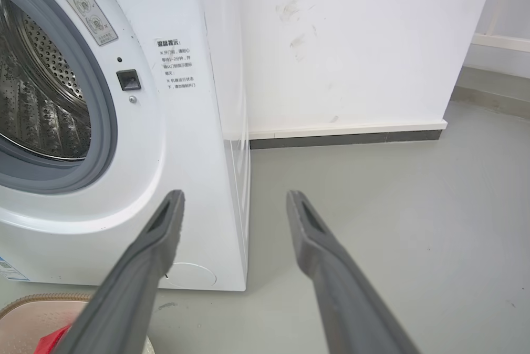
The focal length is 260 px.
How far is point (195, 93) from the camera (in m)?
0.28
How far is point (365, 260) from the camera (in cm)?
60.2
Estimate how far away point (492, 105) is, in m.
1.03
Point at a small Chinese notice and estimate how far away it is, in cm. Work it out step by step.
Location: (174, 52)
Opposite edges: (161, 66), (192, 60)
Size in pixels = √((192 - 161)² + (66 - 60)²) = 32 px
Actual size ≈ 3.2 cm
Depth = focal length · actual size / size in pixels = 260 · 3.2 / 32 = 26.0 cm
